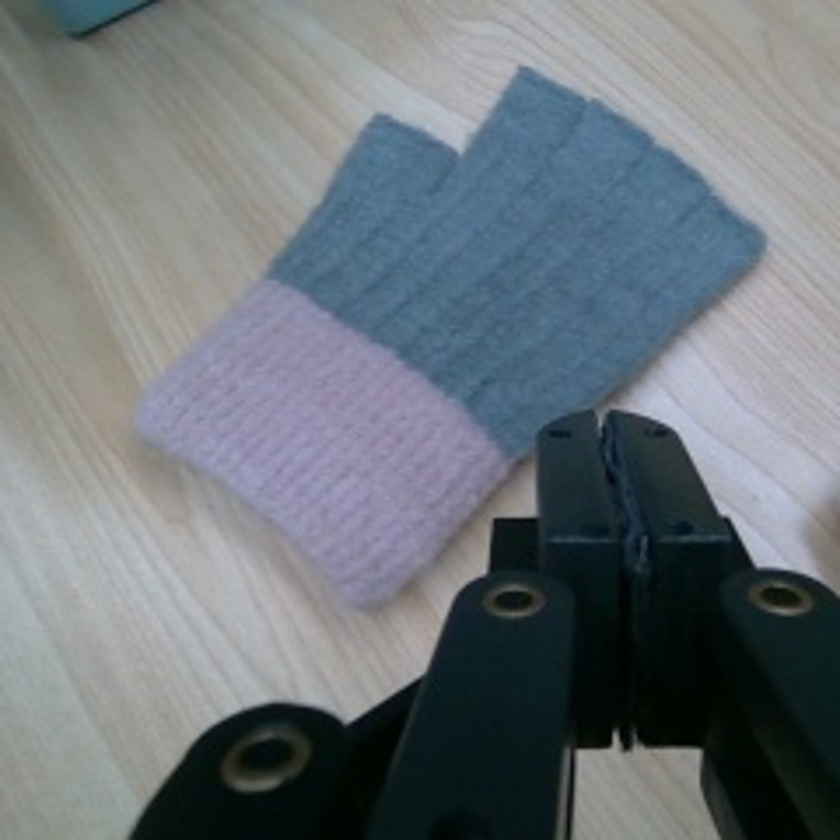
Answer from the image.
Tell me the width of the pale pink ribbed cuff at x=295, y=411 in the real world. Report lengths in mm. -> 49
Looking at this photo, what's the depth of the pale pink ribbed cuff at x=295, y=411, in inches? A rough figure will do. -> 7
